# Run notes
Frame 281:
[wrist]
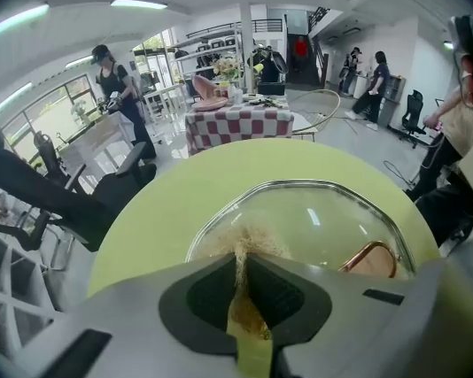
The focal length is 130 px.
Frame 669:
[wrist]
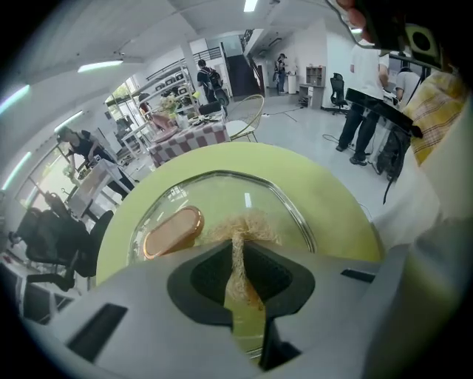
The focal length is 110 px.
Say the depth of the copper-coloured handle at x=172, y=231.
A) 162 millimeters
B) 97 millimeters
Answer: B
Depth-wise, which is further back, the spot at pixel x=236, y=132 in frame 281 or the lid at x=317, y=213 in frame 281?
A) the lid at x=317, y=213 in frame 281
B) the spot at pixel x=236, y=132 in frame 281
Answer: B
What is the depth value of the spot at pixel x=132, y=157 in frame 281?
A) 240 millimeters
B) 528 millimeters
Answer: B
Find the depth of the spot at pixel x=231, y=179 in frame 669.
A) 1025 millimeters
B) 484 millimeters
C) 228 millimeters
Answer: C
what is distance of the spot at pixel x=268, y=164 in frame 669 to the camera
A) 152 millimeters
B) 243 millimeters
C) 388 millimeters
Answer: B
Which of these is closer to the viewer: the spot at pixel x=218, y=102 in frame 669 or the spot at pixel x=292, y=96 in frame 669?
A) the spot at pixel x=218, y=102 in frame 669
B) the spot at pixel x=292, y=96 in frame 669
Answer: A
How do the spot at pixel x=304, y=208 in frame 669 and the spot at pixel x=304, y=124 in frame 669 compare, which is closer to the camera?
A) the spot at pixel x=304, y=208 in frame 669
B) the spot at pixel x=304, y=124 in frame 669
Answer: A
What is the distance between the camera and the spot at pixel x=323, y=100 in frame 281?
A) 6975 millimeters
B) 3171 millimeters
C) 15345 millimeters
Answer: B
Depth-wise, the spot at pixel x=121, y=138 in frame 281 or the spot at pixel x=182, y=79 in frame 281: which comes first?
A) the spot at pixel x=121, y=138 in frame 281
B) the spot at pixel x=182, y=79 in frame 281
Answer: A
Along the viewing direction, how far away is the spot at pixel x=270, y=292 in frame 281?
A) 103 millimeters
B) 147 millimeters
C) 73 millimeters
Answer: C
